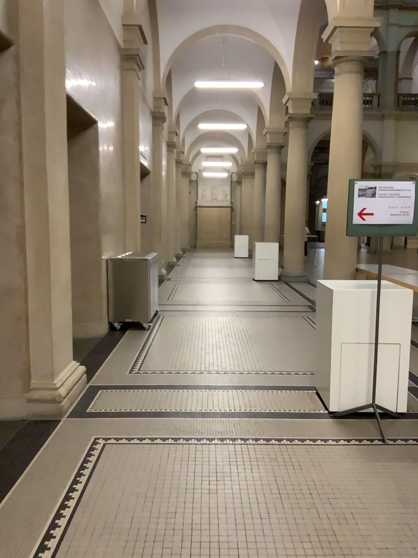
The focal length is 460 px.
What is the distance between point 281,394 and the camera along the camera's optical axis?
4.05 m

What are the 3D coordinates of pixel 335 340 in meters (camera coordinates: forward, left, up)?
(3.58, -0.97, -0.48)

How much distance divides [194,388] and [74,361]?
1.11 metres

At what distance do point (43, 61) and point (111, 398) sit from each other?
268cm

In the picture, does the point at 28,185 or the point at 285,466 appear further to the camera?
the point at 28,185

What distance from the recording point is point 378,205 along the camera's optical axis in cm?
330

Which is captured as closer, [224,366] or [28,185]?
[28,185]

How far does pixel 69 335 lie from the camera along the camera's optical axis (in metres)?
4.01

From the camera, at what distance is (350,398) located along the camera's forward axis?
3637 mm

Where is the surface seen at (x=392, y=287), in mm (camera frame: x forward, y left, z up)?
(3568, -1402, -80)

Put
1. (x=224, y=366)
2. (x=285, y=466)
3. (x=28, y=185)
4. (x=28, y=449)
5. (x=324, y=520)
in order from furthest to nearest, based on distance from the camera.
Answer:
(x=224, y=366), (x=28, y=185), (x=28, y=449), (x=285, y=466), (x=324, y=520)

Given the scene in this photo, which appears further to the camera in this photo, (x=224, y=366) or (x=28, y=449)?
(x=224, y=366)

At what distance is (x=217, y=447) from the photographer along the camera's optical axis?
3.11 m

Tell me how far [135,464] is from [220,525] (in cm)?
77

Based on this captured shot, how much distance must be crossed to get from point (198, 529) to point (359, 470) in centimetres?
110

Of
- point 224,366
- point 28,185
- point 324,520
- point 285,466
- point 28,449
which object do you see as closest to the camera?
point 324,520

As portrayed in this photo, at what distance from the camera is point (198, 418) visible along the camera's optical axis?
3.54 meters

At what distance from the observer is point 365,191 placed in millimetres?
3301

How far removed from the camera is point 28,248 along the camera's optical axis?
3.44 meters

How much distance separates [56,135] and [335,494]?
3.06 metres

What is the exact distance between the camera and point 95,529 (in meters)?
2.27

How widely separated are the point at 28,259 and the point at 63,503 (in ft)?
5.73

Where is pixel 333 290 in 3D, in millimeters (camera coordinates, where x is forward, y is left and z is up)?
(3627, -965, -98)
